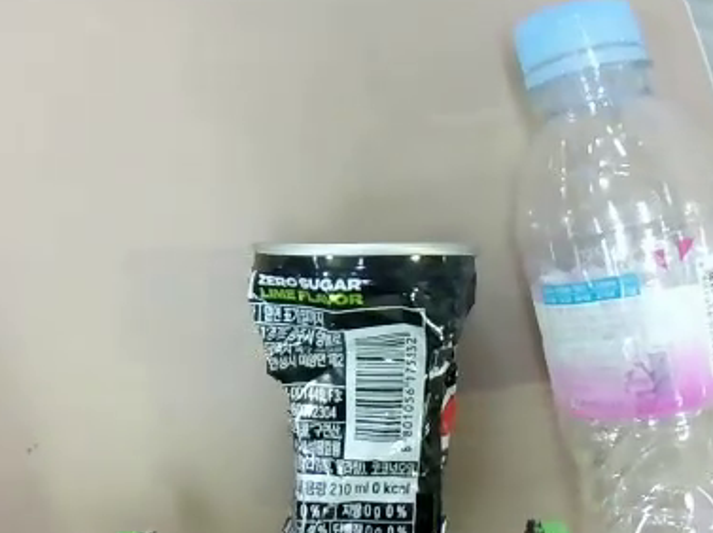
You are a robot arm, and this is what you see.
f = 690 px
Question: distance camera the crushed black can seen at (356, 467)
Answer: It's 13.9 cm away.

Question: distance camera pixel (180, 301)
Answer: It's 17.8 cm away.

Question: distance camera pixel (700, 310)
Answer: It's 13.2 cm away.

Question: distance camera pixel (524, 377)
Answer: It's 18.4 cm away.

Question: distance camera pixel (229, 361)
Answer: It's 17.9 cm away.

